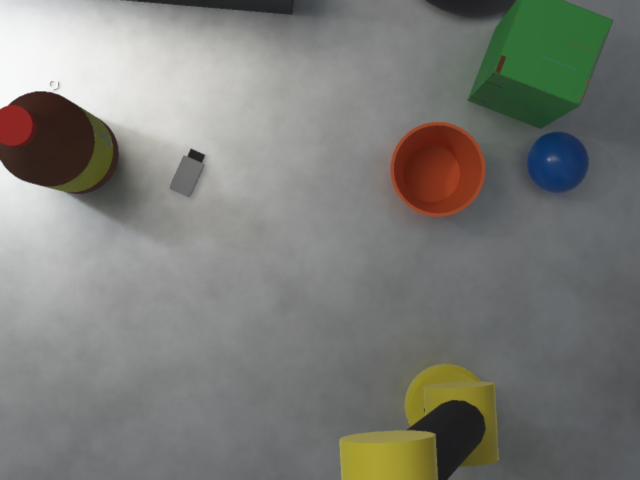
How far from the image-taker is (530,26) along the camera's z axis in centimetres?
118.6

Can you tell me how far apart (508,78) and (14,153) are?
0.393m

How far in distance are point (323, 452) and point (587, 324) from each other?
0.897ft

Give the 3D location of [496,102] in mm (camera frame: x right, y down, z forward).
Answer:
(158, -123, 1341)

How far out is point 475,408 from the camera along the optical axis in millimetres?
1209

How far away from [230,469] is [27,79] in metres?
0.410

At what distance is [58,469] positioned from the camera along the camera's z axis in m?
1.398

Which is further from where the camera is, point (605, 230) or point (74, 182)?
point (605, 230)

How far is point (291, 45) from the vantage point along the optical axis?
1.403 metres

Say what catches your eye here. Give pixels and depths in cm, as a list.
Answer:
- plug (188, 173): 139.3 cm
- box (540, 60): 118.6 cm

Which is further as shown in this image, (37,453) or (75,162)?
(37,453)

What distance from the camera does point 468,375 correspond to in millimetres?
1365

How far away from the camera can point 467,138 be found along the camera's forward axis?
1.328 meters

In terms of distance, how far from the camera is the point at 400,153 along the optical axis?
134.5cm

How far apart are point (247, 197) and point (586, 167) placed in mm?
313

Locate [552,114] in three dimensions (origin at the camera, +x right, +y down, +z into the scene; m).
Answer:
(0.199, -0.107, 1.285)

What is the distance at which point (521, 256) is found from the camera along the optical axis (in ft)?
4.595
